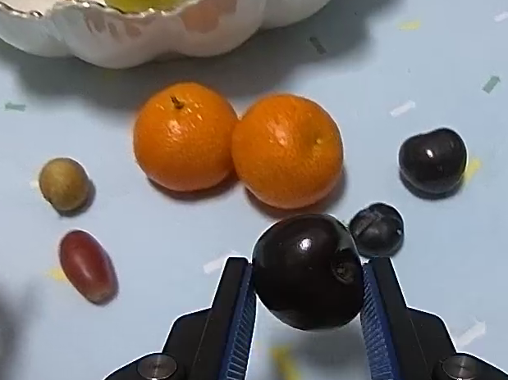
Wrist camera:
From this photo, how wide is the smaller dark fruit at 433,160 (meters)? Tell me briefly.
Something like 0.028 m.

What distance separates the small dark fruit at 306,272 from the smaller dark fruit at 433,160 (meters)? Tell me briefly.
It's about 0.103 m.

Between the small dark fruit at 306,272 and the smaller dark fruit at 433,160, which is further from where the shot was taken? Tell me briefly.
The smaller dark fruit is the farther one.

